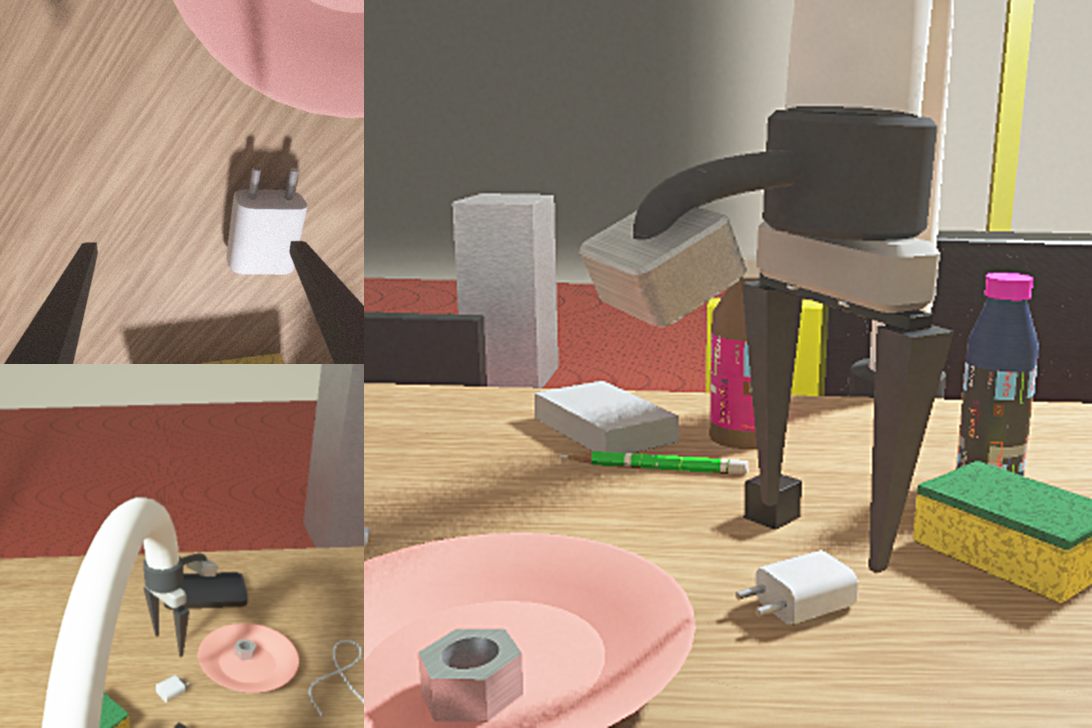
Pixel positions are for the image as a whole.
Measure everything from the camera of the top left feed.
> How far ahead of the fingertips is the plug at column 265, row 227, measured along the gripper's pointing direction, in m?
0.046m.
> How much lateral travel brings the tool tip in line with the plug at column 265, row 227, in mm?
39mm to the right.
